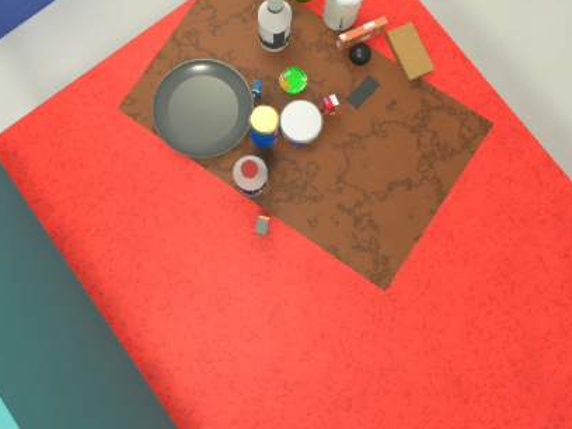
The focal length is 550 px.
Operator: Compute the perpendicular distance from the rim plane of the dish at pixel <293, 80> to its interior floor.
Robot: about 10 mm
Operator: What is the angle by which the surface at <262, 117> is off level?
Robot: about 0°
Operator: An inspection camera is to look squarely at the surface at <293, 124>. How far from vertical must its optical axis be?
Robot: about 0°
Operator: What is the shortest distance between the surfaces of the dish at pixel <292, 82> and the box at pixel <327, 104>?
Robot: about 49 mm
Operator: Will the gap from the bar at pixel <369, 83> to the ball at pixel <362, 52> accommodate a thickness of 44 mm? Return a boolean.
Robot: false
